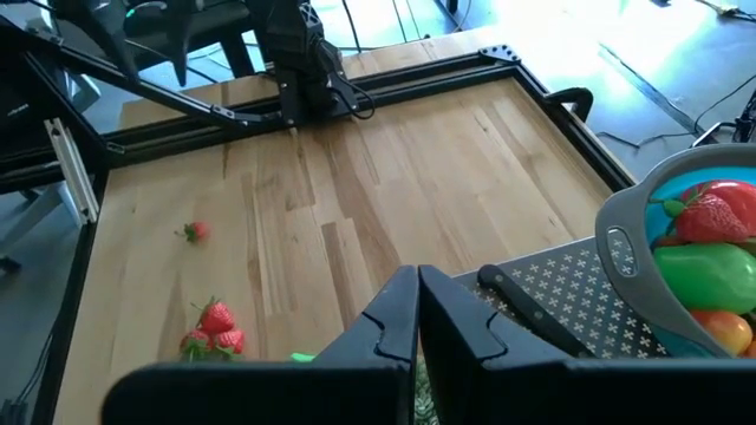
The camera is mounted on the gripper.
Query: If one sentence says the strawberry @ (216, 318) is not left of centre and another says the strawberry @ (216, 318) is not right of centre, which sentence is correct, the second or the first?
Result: The second
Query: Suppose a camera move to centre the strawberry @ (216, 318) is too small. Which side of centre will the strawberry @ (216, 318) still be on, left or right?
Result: Left
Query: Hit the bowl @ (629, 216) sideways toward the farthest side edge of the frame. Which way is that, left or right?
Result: Left
